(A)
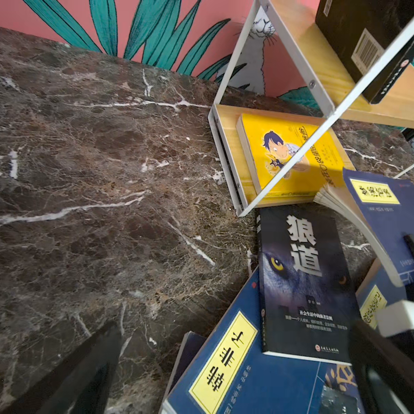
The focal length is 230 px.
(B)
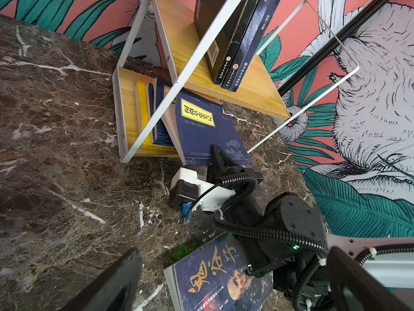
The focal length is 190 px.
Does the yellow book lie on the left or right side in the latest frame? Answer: left
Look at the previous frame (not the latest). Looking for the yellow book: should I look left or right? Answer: right
